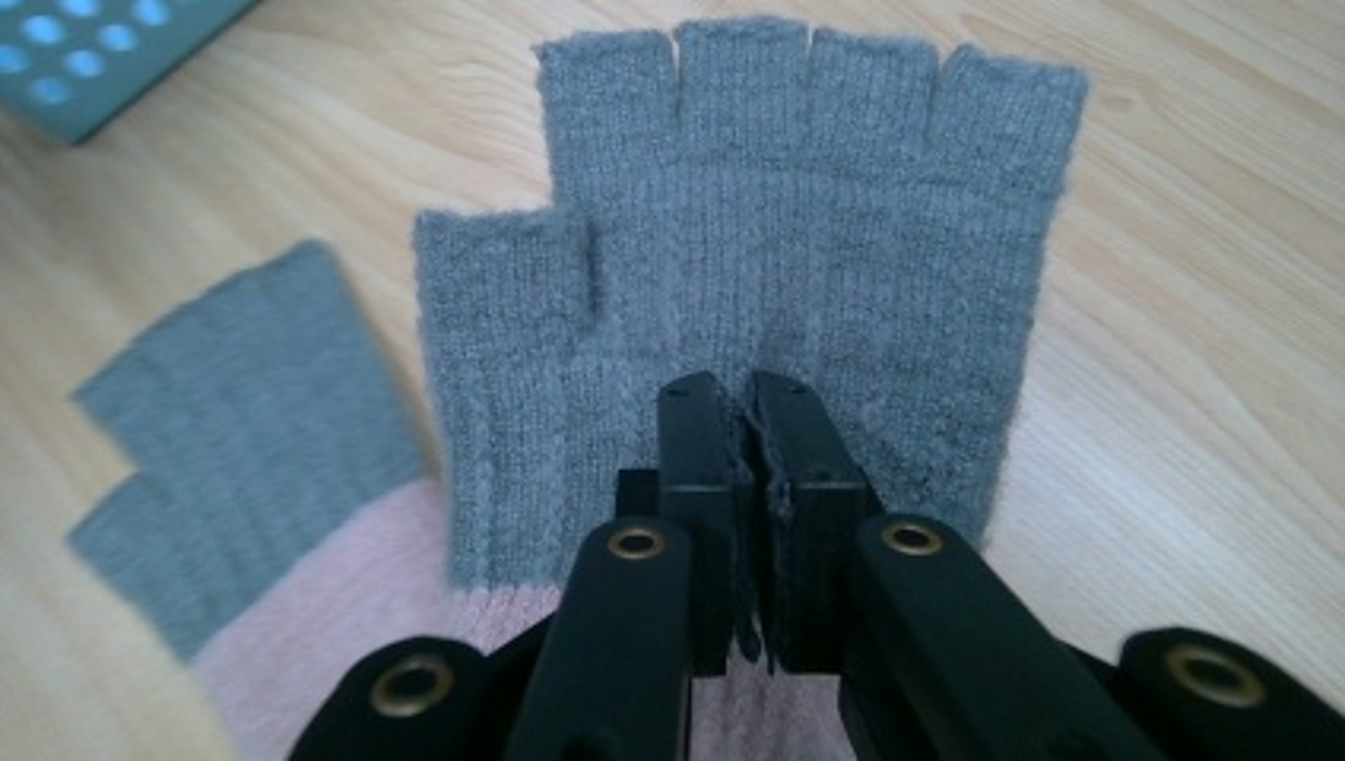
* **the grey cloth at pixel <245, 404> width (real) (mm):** 105
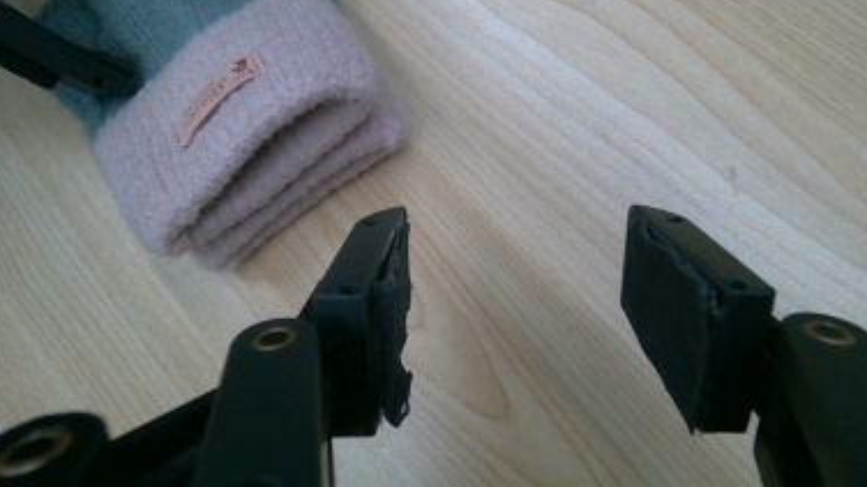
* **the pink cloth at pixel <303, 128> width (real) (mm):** 80
